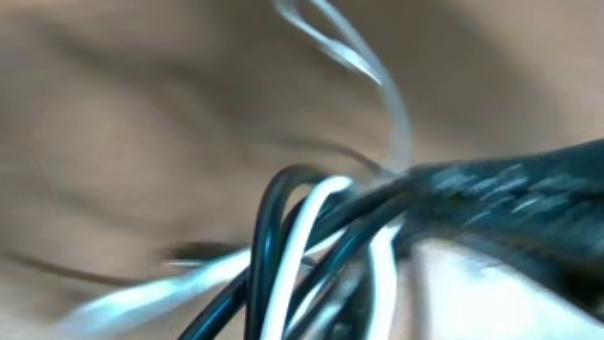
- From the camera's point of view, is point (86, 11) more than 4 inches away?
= yes
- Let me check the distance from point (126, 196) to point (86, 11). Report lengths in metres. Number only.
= 0.076
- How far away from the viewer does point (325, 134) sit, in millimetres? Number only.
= 295
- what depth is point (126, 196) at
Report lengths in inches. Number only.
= 8.6
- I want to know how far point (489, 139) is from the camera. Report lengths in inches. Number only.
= 15.5
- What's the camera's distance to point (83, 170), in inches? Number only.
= 8.2
